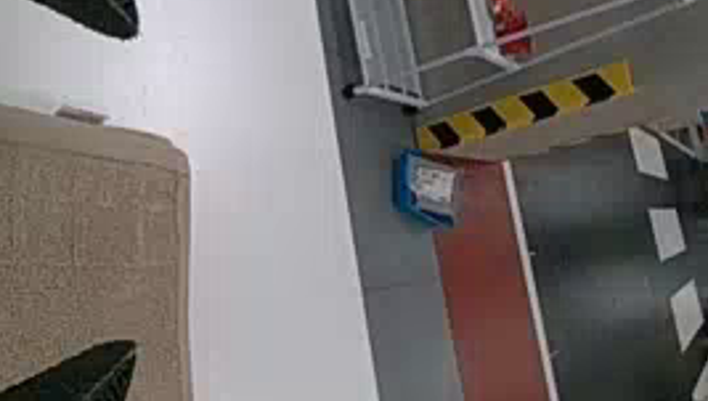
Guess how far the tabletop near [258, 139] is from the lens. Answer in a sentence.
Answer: That's 0.402 metres.
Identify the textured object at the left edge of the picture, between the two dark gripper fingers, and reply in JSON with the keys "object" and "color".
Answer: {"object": "fabric-like item with a smooth border", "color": "beige"}
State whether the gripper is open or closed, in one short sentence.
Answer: The gripper is open.
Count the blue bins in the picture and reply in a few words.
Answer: One blue bin
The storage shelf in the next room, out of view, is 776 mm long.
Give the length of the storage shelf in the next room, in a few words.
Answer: 776 mm
